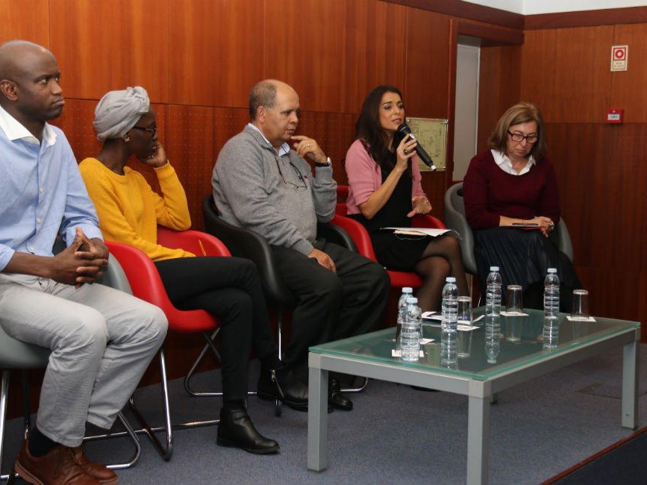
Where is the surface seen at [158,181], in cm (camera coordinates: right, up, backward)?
(-77, 28, -374)

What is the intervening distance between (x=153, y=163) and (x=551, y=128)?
3302mm

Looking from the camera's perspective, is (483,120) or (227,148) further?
(483,120)

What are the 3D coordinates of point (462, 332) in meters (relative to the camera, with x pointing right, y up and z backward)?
(0.52, -0.34, -3.03)

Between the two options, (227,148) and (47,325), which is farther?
(227,148)

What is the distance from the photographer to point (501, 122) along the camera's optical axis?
452 cm

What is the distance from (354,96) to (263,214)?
1.49m

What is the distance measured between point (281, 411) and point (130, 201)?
1109 millimetres

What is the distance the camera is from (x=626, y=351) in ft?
11.0

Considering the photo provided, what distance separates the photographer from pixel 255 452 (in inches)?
116

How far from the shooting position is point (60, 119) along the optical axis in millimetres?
3417

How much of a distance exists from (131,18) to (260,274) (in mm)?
1312

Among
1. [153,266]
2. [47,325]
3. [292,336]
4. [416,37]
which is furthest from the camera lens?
[416,37]

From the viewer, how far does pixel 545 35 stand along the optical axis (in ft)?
18.9

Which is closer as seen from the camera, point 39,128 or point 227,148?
point 39,128

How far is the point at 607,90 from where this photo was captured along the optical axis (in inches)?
215

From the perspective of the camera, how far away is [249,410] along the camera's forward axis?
139 inches

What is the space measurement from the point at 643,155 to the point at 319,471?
3590 mm

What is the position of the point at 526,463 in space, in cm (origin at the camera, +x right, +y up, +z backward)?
(74, -80, -295)

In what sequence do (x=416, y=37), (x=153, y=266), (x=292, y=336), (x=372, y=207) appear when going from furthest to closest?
(x=416, y=37) → (x=372, y=207) → (x=292, y=336) → (x=153, y=266)

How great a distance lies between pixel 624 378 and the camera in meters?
3.36

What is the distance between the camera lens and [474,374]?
237 centimetres

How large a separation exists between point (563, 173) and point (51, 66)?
3964 millimetres
